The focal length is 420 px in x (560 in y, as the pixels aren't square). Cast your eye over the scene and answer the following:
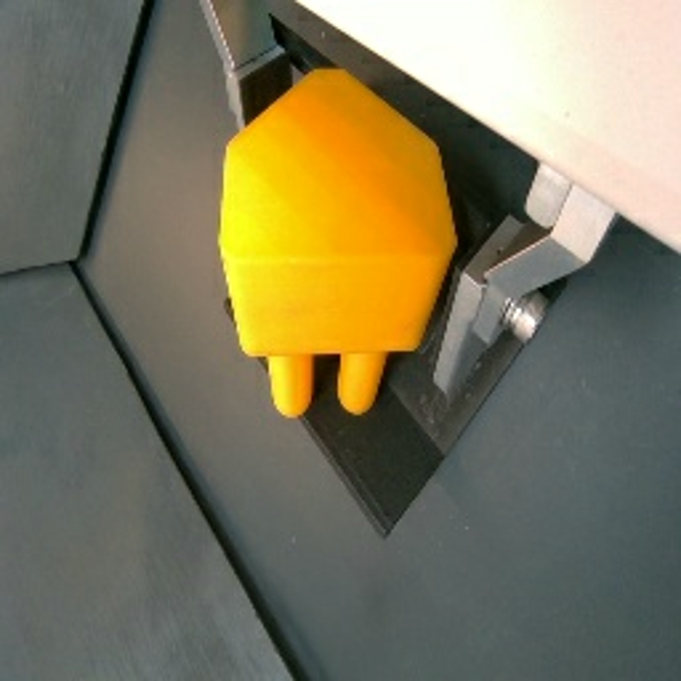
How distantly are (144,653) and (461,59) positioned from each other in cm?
29.5

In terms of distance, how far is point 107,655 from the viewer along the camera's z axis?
0.256 metres

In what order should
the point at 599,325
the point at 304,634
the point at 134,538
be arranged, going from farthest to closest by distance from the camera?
the point at 134,538 → the point at 304,634 → the point at 599,325

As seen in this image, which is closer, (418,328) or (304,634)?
(418,328)

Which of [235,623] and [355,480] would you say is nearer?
[355,480]

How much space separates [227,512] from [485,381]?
0.624ft

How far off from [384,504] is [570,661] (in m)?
0.095

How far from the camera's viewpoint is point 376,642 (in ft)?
0.756

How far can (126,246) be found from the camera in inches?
12.66

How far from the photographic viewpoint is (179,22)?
0.271 m

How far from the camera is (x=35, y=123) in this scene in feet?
0.994

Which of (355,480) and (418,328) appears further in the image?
(355,480)

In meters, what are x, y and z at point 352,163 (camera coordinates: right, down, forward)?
(0.006, -0.038, 0.120)

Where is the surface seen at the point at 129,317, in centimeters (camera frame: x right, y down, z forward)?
(-16.1, -1.3, 32.7)

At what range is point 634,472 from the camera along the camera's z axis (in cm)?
16.1

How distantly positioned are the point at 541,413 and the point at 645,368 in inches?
1.54

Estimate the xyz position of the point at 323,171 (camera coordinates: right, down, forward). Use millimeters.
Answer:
(-3, -36, 118)

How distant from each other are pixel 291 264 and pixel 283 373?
67 mm

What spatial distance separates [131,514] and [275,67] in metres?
0.246

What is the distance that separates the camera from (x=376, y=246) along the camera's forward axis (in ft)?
0.360

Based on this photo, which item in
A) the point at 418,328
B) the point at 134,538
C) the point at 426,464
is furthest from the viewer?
the point at 134,538

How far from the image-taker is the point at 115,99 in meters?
0.300

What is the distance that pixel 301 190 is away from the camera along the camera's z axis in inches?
4.52
